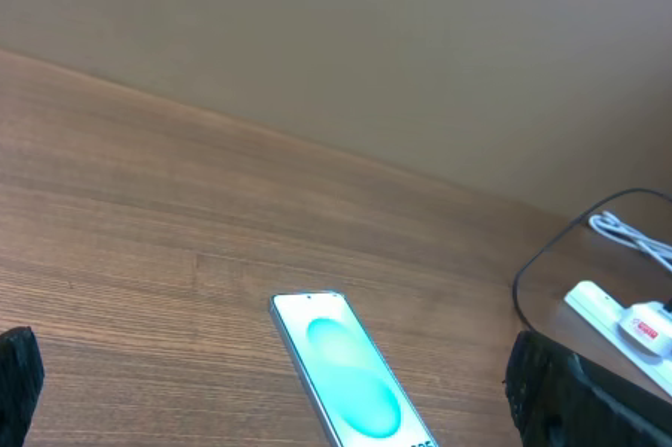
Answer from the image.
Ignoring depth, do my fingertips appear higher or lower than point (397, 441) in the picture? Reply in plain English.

The fingertips are higher in the picture.

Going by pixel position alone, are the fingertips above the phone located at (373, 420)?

Yes.

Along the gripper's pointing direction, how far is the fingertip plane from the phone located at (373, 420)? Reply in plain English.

The fingertips would draw even with the phone after a forward move of 0.137 m.

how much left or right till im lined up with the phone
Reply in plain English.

The lateral offset of the phone from the gripper fingertips is 0.058 m right.

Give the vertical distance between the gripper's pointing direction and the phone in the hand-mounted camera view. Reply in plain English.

The gripper's vertical error to the phone, expressed in its own frame, is 0.197 m down.

